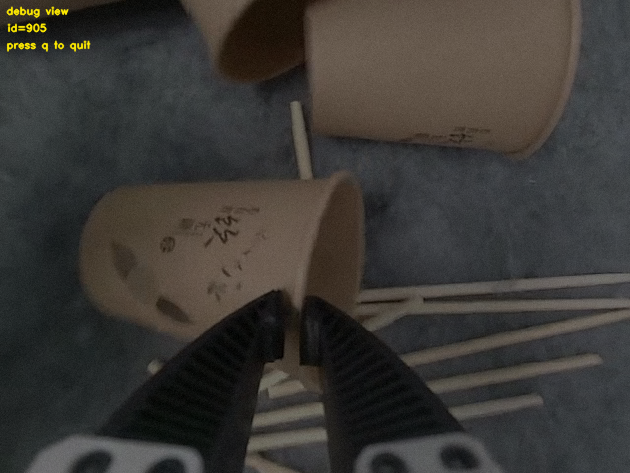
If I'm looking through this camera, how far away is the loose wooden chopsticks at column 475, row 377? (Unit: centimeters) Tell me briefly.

The loose wooden chopsticks at column 475, row 377 sits about 22.5 centimetres away.

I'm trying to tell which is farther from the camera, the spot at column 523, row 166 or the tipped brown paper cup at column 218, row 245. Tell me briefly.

I think the spot at column 523, row 166.

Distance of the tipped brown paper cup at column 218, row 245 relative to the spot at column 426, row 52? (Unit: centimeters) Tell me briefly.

~10.1 centimetres

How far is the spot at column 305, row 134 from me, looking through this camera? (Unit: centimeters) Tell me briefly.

Estimated at 20.4 centimetres.

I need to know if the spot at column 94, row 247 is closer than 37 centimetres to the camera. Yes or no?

yes

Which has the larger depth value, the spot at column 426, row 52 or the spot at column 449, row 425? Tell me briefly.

The spot at column 426, row 52 is the farther one.

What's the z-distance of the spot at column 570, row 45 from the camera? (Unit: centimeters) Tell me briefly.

15.0 centimetres or so.

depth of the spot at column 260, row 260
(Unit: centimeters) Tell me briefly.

I'd say 14.1 centimetres.

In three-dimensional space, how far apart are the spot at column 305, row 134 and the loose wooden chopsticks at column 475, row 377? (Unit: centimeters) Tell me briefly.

It's about 14.7 centimetres.

